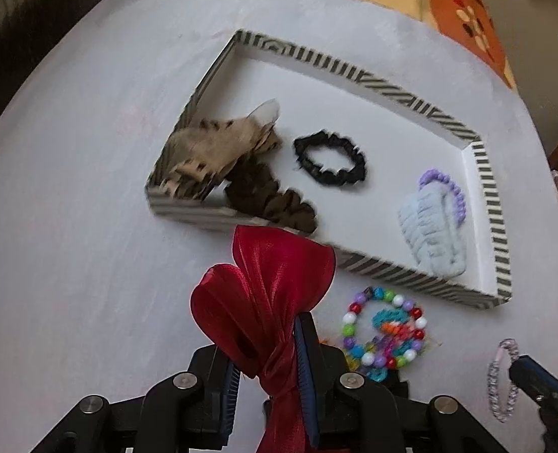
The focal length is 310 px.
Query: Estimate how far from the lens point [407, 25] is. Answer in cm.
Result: 36.7
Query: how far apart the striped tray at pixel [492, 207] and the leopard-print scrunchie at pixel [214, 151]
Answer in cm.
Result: 30.3
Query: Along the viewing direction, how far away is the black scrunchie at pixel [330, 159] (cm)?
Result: 28.0
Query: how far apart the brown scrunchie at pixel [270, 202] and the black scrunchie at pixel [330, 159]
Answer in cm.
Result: 9.8
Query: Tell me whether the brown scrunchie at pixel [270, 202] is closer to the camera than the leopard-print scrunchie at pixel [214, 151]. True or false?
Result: False
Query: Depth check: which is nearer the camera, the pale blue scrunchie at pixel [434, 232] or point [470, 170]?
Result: pale blue scrunchie at pixel [434, 232]
